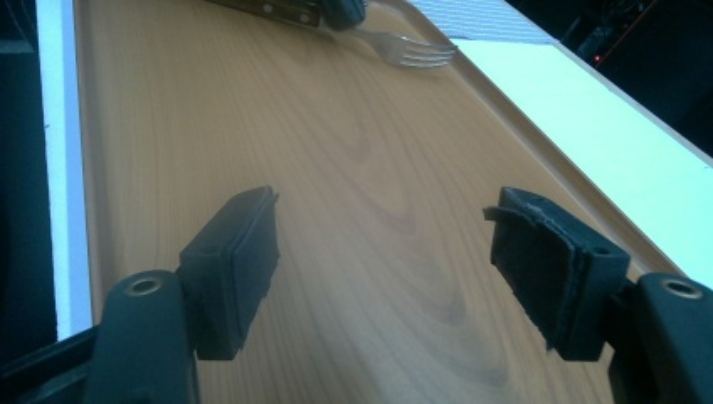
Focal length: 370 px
Query: Depth reading at the fork at (407, 49) in mm?
Result: Approximately 279 millimeters
Query: What's nearer the camera in this picture, point (552, 287) or point (187, 66)?
Result: Point (552, 287)
Query: Compare the depth of point (323, 103) and point (537, 234). Which is farther?
Result: Point (323, 103)
